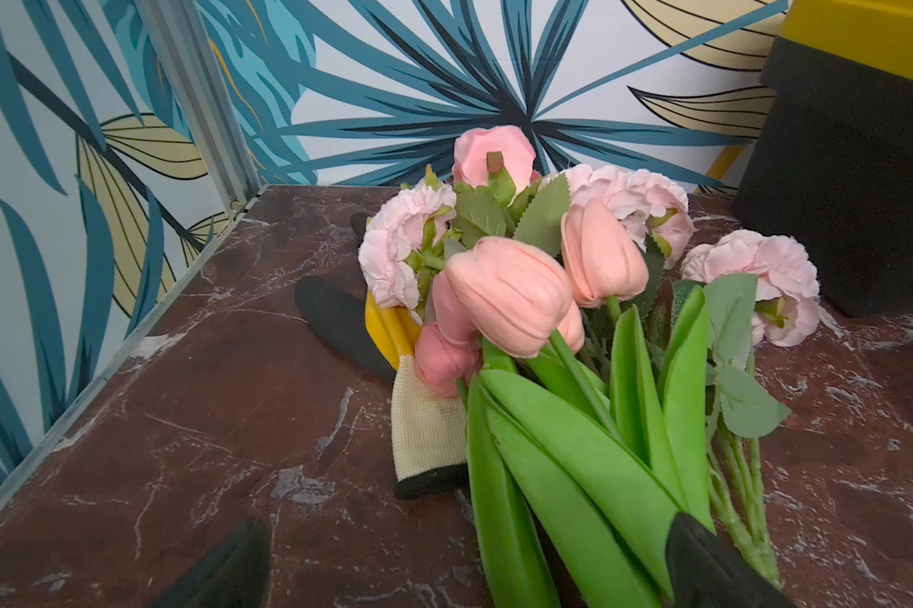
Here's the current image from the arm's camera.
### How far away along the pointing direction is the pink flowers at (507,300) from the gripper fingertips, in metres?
0.061 metres more.

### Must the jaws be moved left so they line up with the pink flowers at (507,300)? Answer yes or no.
No.

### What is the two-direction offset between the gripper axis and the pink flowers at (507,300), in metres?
Shift 0.014 metres to the right and 0.027 metres up.

